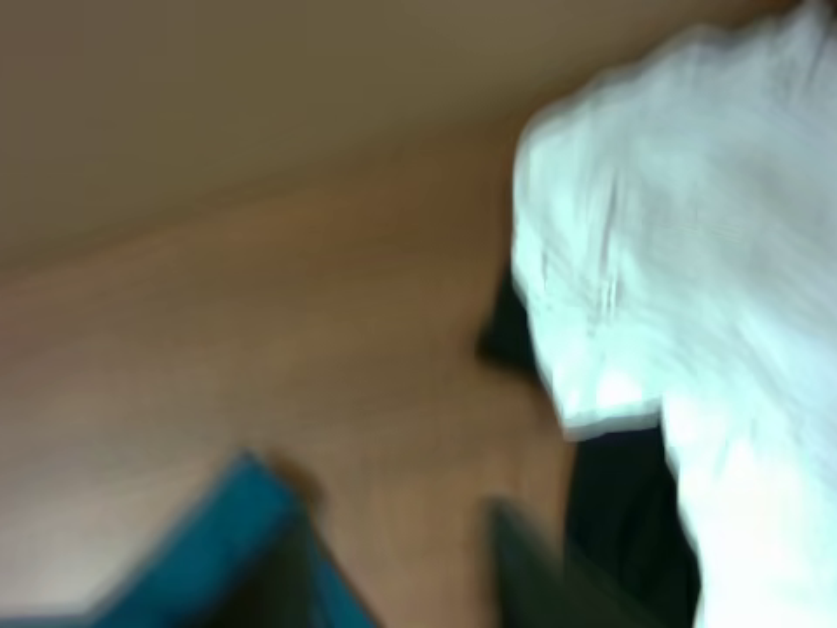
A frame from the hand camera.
the white cloth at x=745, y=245 along-axis offset from the fingertips: 0.30m
the white cloth lateral offset from the jaws: Right: 0.23m
